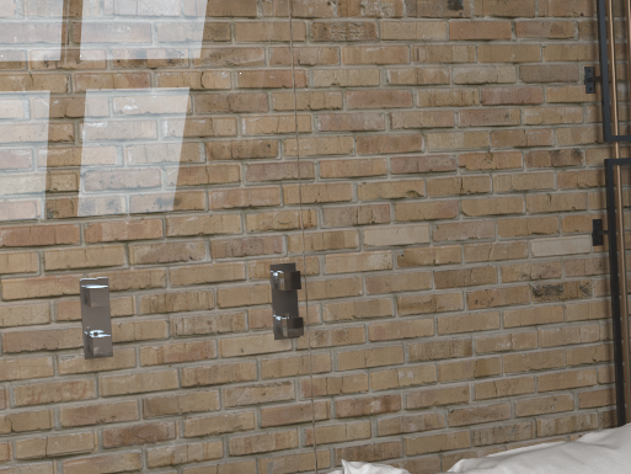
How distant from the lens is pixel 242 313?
242cm

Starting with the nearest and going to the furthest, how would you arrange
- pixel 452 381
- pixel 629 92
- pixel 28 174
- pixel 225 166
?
pixel 28 174
pixel 225 166
pixel 452 381
pixel 629 92

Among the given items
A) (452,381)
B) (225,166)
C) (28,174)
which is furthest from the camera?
(452,381)

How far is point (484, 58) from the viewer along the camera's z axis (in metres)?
2.64

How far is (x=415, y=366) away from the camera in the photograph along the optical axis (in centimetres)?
258

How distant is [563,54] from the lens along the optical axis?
2.73m

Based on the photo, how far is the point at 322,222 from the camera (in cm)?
249

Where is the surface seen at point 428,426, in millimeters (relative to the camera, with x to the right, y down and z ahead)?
(266, 447, 2596)

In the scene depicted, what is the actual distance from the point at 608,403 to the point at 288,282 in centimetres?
91

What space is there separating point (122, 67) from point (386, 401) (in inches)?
38.4

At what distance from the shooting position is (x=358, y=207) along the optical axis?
2524mm

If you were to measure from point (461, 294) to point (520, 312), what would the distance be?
0.17m

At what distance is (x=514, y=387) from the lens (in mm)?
2683

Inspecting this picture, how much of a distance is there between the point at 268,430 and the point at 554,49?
116 centimetres

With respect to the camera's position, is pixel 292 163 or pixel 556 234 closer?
pixel 292 163

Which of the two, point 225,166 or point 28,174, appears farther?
point 225,166

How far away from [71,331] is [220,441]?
415 mm

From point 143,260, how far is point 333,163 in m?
0.50

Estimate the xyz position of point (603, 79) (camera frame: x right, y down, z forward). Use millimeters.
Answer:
(716, -393, 2771)

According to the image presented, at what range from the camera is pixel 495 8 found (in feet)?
8.71

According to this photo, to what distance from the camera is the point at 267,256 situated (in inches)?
96.2

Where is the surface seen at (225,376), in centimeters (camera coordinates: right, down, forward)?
(-20, 31, 241)

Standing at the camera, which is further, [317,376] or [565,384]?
[565,384]
